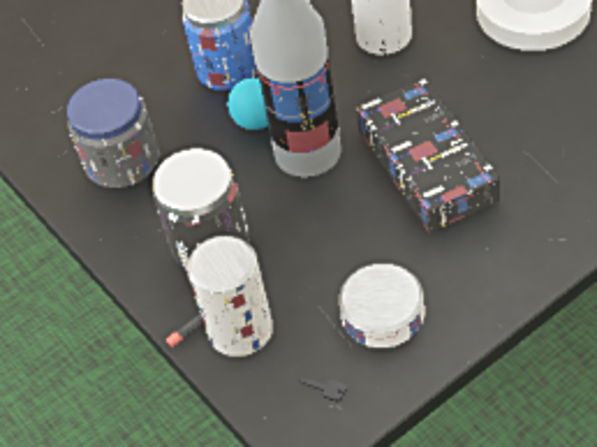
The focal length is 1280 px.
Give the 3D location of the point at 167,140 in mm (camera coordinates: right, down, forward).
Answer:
(-151, -96, 1494)

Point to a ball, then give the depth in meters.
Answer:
(248, 105), 1.444 meters

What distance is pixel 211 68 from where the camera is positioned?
1499 mm

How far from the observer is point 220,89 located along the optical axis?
1524 mm

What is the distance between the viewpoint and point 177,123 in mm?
1508

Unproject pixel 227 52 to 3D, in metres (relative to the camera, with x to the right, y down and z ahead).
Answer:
(-0.080, -0.195, 1.478)

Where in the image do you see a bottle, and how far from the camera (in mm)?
(292,68), 1302 mm

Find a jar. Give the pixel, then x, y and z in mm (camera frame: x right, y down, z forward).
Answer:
(112, 133), at (-199, -96, 1387)

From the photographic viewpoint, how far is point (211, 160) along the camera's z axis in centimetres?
131.4

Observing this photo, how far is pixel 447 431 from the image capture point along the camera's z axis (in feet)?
6.38

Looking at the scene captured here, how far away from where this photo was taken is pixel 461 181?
1354 mm

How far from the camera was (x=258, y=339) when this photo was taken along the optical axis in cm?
128.3

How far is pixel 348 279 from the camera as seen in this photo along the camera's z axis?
130.2 centimetres
